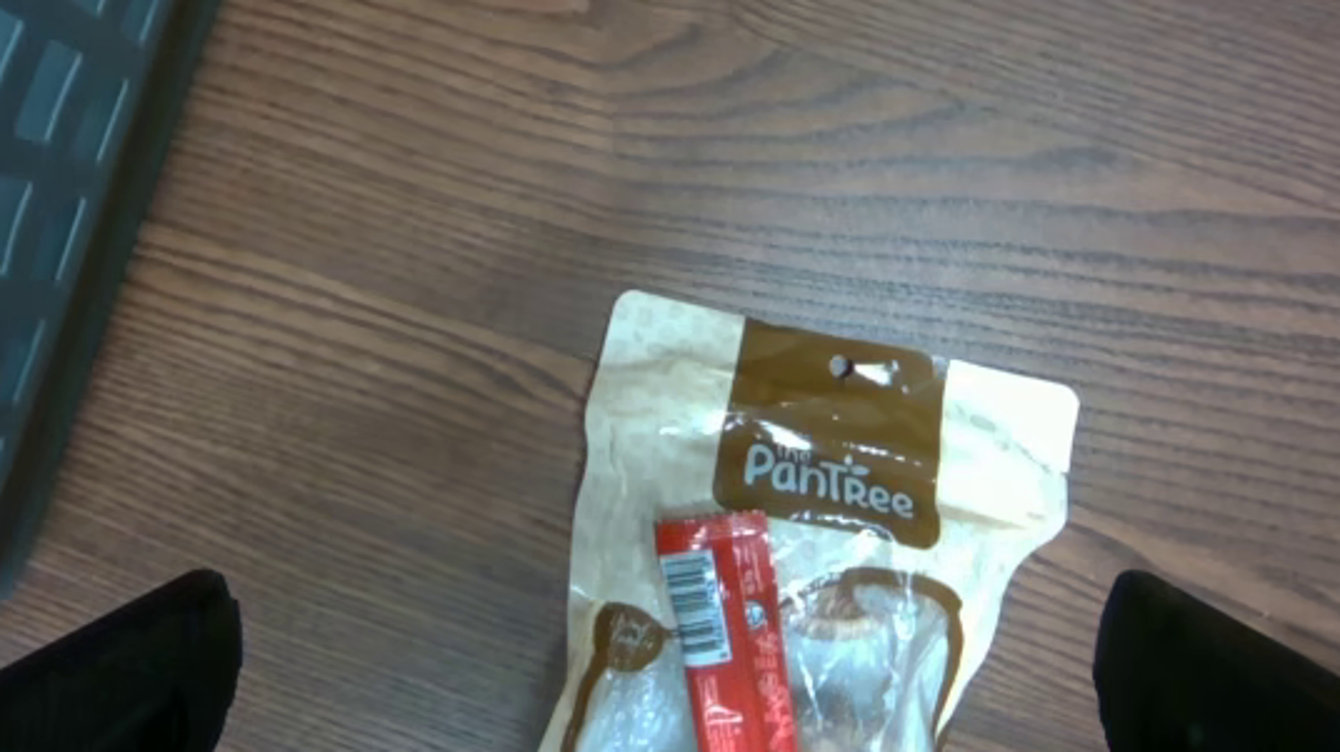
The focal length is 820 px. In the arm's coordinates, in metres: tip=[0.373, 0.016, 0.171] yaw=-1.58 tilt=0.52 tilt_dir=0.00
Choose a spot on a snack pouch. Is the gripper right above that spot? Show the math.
Snack pouch: at (893, 450)
Going straight down, the gripper lands at: (655, 473)
Error right in the picture ≈ 0.075 m
Error up in the picture ≈ 0.007 m
Picture right, in the arm's axes = (cos(yaw), sin(yaw)) = (cos(-1.58), sin(-1.58)) = (-0.009, -1.000)
Picture up, in the arm's axes = (-sin(yaw), cos(yaw)) = (1.000, -0.009)
Move = error right × picture right + error up × picture up = 0.075 × (-0.009, -1.000) + 0.007 × (1.000, -0.009) = (0.006, -0.075) m
Goal = tip + move = (0.373, 0.016) + (0.006, -0.075) = (0.379, -0.059) m
Distance to move = √(0.006² + (-0.075)²) = 0.075 m
Lined up (within 0.02 m)? 0.075 ≥ 0.02, so no
